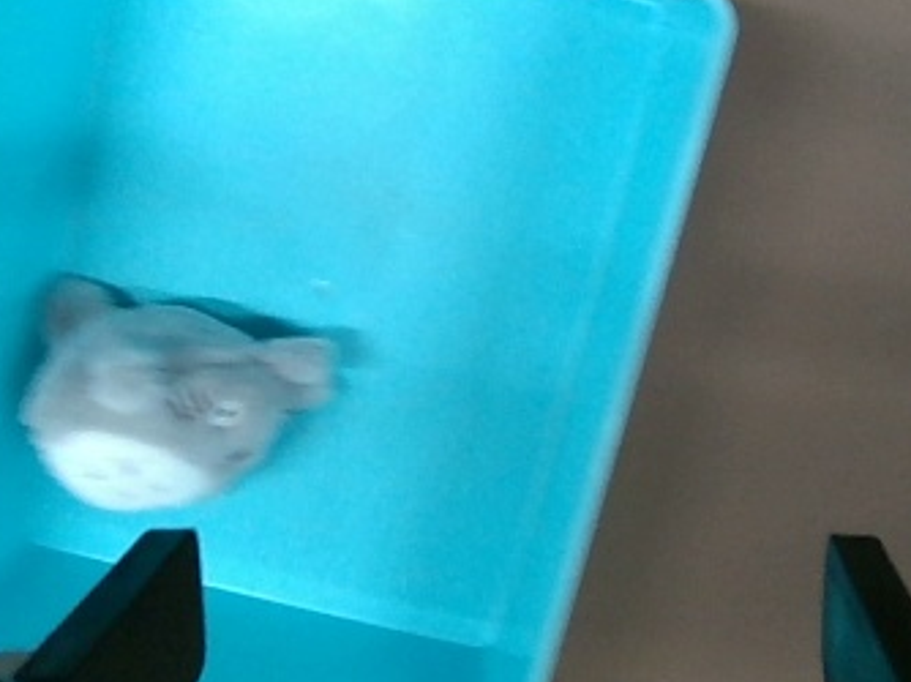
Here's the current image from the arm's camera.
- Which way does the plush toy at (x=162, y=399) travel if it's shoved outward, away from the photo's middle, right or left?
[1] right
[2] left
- [2] left
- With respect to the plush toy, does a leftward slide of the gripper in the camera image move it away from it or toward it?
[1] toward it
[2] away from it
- [1] toward it
